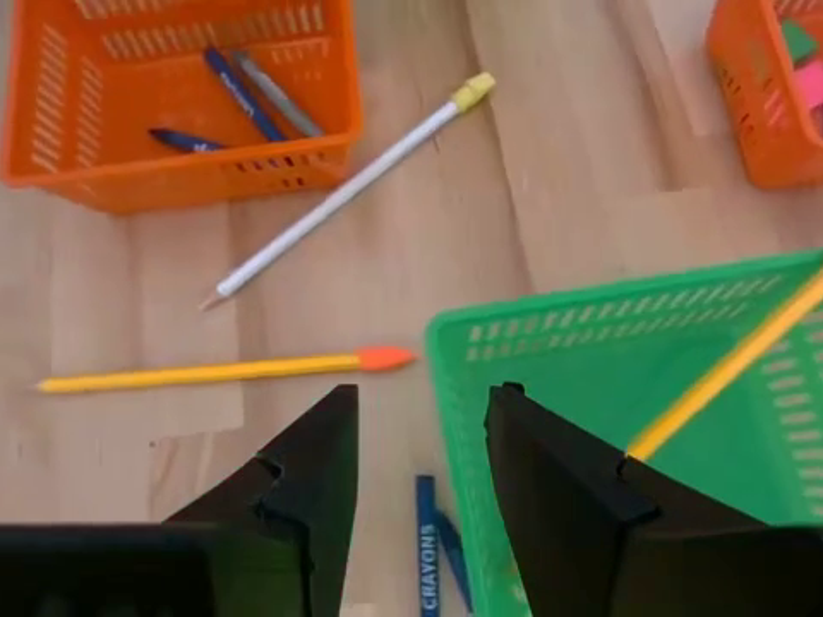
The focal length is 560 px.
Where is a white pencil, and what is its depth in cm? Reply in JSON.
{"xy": [348, 191], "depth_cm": 26.9}
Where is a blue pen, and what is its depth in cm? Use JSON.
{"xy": [431, 547], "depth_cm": 22.5}
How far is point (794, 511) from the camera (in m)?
0.215
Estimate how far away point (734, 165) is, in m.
0.262
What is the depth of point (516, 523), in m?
0.089
